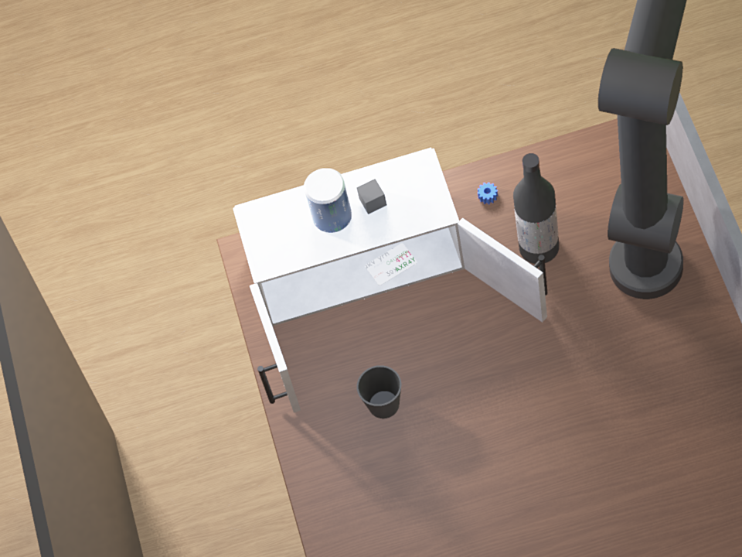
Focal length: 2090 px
Operator: Can you measure the block at [371, 196] to the cup at [380, 391]? In metres, please.
Robot: 0.36 metres
Operator: Let me know the depth of pixel [458, 231]. In metres, please.
Robot: 3.80 metres
Operator: How far off is the cup at [380, 391] from whoever took this picture? In metres, please.
Robot: 3.81 metres
